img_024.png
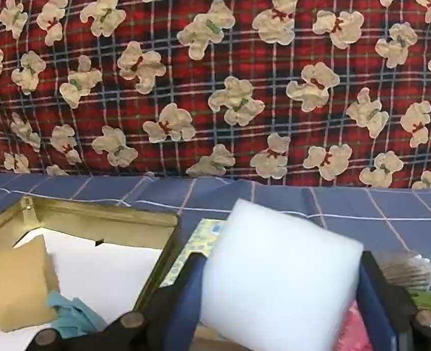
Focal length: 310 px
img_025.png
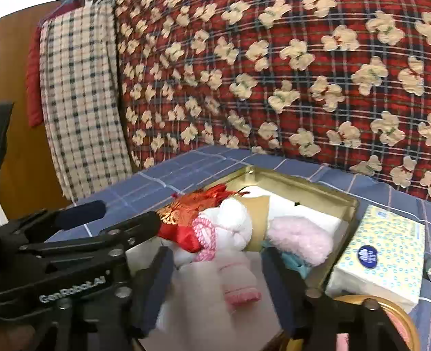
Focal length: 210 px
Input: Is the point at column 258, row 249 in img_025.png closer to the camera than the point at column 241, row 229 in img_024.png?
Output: No.
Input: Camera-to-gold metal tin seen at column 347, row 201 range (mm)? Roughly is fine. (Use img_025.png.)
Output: 234 mm.
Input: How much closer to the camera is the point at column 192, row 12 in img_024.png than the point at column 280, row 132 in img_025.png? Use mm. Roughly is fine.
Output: 108 mm.
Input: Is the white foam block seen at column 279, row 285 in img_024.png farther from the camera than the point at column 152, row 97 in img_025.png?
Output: No.
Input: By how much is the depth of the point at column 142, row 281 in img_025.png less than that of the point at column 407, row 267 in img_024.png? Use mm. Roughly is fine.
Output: 137 mm.
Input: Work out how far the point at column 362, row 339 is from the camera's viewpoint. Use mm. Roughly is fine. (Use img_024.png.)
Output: 113 mm.
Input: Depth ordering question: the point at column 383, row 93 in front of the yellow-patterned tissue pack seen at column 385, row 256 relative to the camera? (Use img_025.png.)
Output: No.
